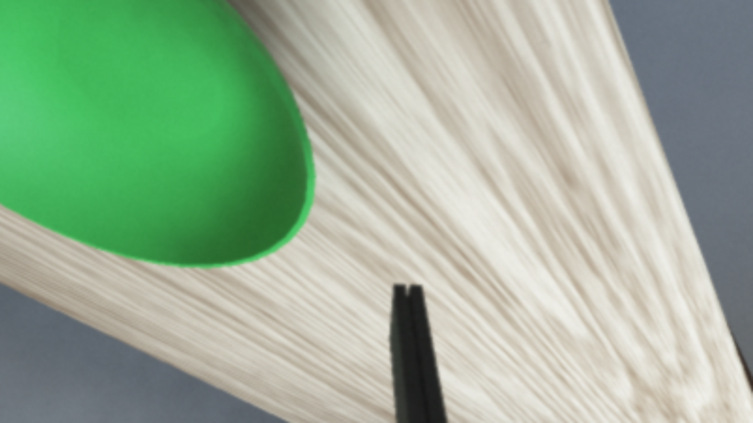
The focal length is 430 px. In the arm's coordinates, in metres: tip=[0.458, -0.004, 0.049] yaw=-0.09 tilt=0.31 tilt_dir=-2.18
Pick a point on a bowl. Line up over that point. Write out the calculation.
Bowl: at (57, 62)
Going straight down, the gripper lands at: (421, 102)
Error right in the image ≈ -0.162 m
Error up in the image ≈ 0.004 m
Image right, in the arm's axes = (cos(yaw), sin(yaw)) = (cos(-0.09), sin(-0.09)) = (0.996, -0.090)
Image up, in the arm's axes = (-sin(yaw), cos(yaw)) = (0.090, 0.996)
Move = error right × image right + error up × image up = -0.162 × (0.996, -0.090) + 0.004 × (0.090, 0.996) = (-0.161, 0.019) m
Target = tip + move = (0.458, -0.004) + (-0.161, 0.019) = (0.297, 0.015) m
Length of the move = √((-0.161)² + 0.019²) = 0.162 m
Lined up before the move (within 0.02 m)? 0.162 ≥ 0.02, so no
